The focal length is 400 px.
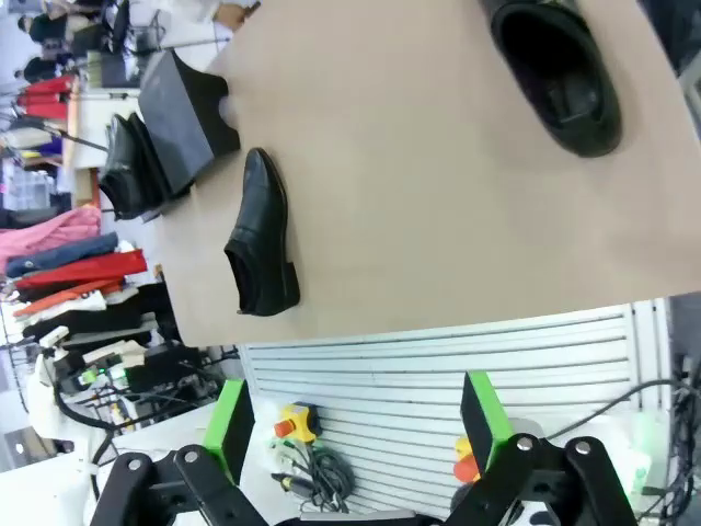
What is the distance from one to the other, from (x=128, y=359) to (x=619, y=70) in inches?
86.29

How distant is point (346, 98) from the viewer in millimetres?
502

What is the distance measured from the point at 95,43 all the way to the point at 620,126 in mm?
4329

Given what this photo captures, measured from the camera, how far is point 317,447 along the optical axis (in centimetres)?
93.8

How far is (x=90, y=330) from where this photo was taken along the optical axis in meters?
1.69

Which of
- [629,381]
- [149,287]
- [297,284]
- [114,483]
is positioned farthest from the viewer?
[149,287]

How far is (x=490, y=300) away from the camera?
420 millimetres

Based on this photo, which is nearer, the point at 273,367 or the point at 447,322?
the point at 447,322

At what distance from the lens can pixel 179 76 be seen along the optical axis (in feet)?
2.03

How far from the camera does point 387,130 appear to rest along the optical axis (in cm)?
46.9

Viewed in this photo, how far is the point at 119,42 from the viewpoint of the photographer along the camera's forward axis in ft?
8.94

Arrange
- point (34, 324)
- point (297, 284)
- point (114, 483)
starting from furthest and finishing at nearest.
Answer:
point (34, 324), point (297, 284), point (114, 483)

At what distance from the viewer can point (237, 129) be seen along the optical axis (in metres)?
0.69

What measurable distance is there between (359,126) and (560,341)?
398mm

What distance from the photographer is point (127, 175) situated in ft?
2.54

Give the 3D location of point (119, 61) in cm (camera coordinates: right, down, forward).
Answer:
(-215.6, -195.2, 294.0)

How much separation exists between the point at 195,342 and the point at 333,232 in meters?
0.64

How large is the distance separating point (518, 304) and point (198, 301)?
77.4 centimetres

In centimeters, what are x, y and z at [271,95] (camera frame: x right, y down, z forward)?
(-13.0, -28.8, 60.9)

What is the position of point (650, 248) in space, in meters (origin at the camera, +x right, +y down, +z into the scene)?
(0.273, -0.020, 0.290)

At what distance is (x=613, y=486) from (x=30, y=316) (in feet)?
6.99

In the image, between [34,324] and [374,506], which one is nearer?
[374,506]

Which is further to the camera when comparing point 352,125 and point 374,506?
point 374,506
